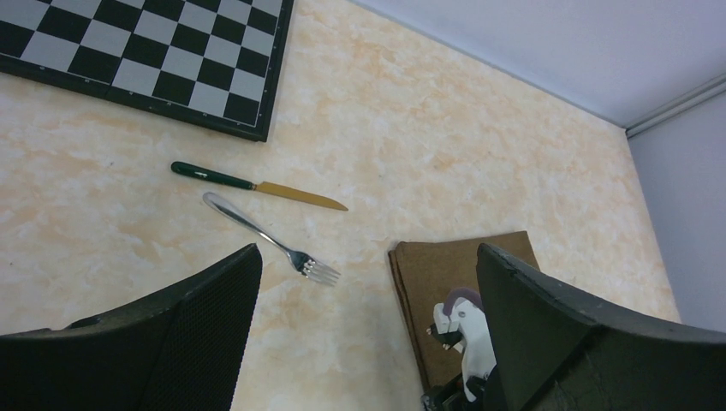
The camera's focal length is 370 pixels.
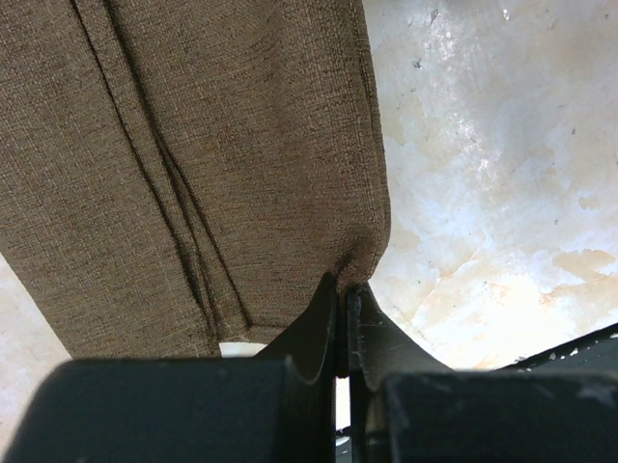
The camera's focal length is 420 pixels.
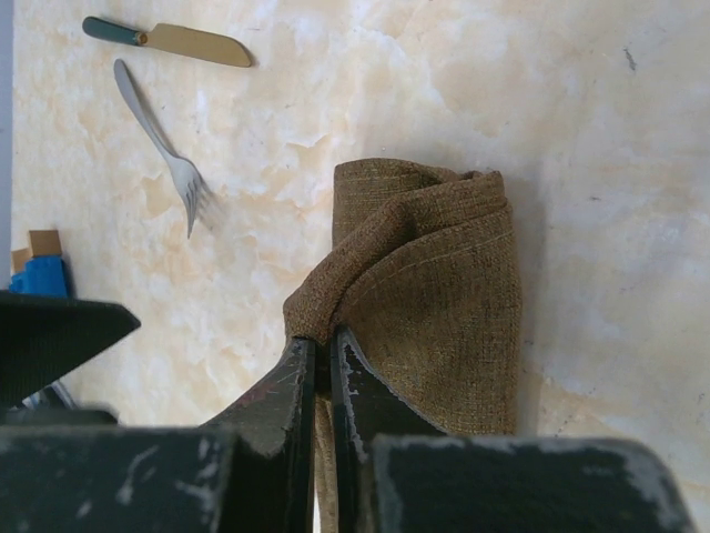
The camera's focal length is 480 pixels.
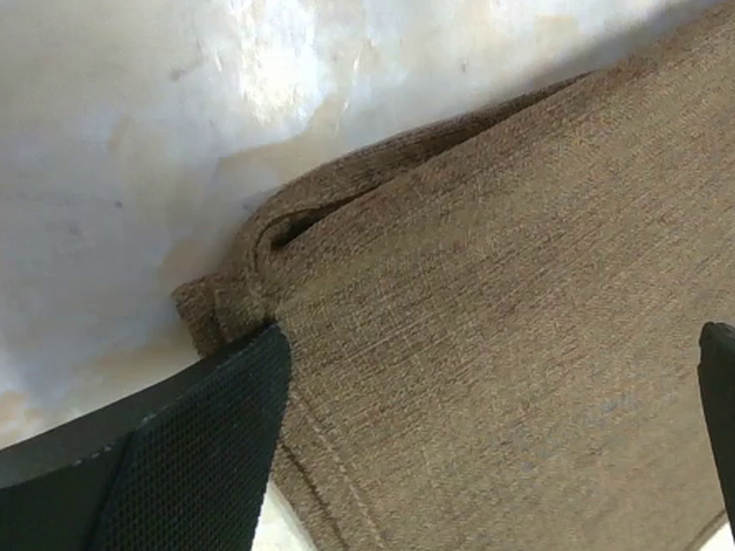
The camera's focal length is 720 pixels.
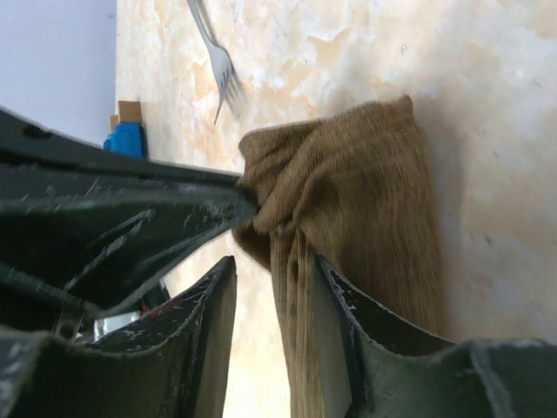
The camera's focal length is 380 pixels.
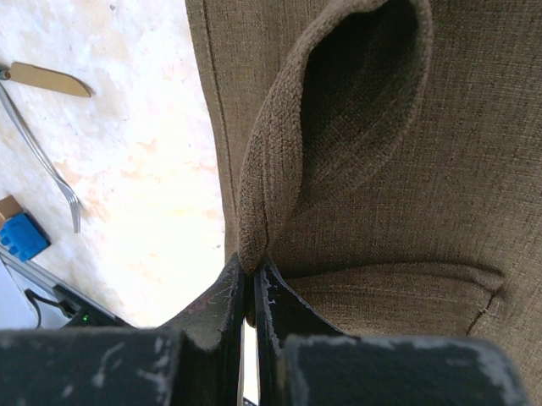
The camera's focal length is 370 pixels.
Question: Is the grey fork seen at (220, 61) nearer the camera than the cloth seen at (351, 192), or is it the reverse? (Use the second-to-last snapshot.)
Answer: The cloth, by the look of it.

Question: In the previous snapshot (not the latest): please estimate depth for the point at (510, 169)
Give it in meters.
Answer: Looks like 0.104 m.

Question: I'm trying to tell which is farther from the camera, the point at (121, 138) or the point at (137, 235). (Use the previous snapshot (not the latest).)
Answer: The point at (121, 138) is farther.

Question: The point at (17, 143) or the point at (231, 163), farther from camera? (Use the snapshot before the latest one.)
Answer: Farther: the point at (231, 163)

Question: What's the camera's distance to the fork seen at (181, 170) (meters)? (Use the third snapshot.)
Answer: About 0.292 m.

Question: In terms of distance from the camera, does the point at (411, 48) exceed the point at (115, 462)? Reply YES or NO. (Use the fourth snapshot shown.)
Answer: YES.

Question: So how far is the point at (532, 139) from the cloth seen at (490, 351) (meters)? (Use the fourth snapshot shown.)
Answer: Just about 0.058 m.

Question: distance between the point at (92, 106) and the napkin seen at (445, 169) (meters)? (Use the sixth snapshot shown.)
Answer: I get 0.253 m.

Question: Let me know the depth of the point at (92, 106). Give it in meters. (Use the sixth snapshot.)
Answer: 0.280 m, roughly.

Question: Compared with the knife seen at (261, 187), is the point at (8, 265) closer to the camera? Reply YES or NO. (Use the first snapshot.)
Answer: YES.

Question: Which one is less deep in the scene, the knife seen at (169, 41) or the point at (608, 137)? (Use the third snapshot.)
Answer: Closer: the point at (608, 137)

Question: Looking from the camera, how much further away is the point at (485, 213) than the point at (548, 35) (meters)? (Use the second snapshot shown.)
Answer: Looks like 0.028 m.

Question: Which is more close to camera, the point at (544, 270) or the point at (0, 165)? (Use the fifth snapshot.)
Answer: The point at (544, 270) is closer.

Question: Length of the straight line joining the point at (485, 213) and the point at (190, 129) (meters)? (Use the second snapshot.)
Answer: I get 0.127 m.

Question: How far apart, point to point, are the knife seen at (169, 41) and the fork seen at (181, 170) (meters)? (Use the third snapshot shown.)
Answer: They're about 0.077 m apart.

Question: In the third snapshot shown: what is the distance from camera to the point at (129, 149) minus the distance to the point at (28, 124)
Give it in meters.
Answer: I'd say -0.140 m.

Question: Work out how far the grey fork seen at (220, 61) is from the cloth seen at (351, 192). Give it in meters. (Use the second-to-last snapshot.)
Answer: approx 0.166 m

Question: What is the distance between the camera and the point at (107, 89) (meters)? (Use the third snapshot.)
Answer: The depth is 0.354 m.

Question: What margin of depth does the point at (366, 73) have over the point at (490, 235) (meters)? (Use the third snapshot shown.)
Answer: 0.055 m behind.

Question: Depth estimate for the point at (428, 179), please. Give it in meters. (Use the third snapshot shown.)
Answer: Maybe 0.161 m.

